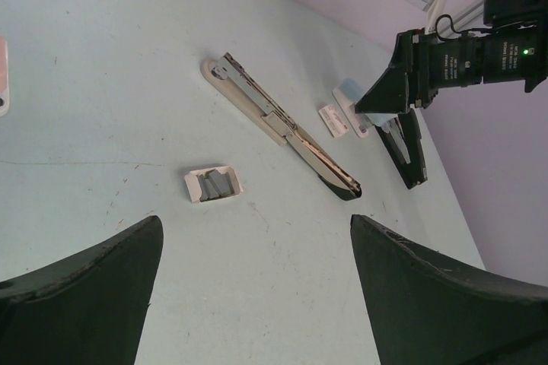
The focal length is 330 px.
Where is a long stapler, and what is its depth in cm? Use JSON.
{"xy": [223, 71], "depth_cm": 41.8}
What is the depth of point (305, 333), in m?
0.364
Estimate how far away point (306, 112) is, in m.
0.527
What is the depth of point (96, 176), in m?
0.293
